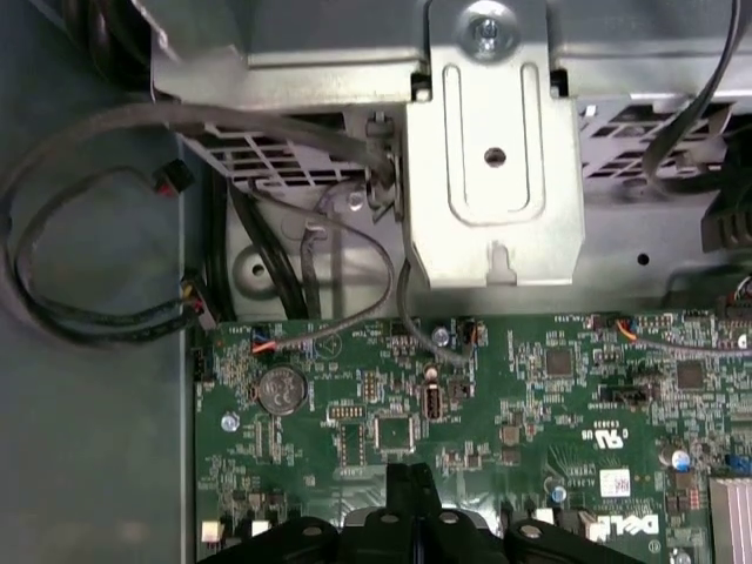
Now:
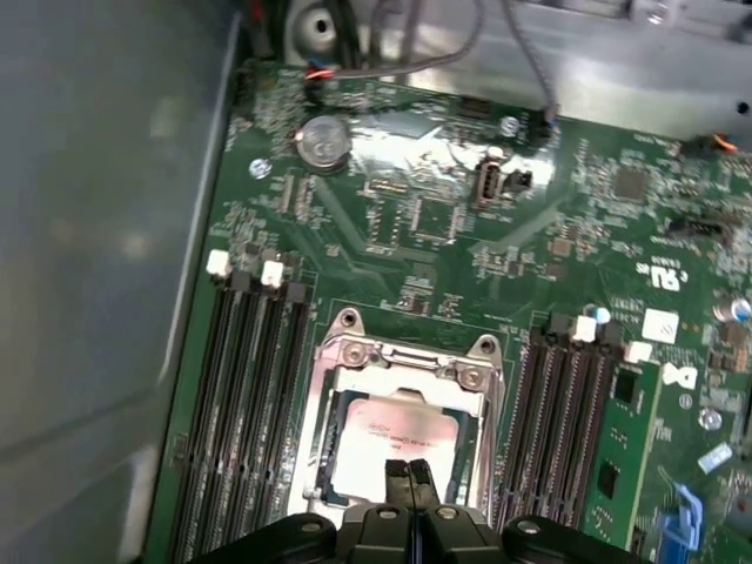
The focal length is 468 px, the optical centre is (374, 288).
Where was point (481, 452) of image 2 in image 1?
out of view
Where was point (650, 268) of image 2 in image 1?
[594, 433]
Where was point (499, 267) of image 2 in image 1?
[460, 463]
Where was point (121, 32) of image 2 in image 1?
[87, 431]
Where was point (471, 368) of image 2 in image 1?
out of view
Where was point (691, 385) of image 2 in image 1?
[656, 531]
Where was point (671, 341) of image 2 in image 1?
[628, 494]
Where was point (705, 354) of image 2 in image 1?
[661, 499]
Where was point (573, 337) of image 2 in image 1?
hidden
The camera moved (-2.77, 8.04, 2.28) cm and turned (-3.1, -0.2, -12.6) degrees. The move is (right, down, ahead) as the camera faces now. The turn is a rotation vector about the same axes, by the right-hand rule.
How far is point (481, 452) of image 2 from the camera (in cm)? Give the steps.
In image 1: out of view, so can't triangulate
Depth ≈ 18.1 cm
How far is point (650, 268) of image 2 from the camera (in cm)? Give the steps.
In image 1: (594, 433)
Lens distortion: small
Without the rotation = (594, 433) rotated by (3.1, 0.2, 12.6) degrees = (558, 450)
Parallax in y = 450 - 268 = 182 px
Pixels from centre = 450 - 288 = 162 px
Depth = (focal length · move down - pixels from centre · move ahead) / parallax = (468 · 8.04 - 162 · 2.28) / 182 = (3762.72 - 369.36) / 182 = 3393.36 / 182 = 18.6 cm
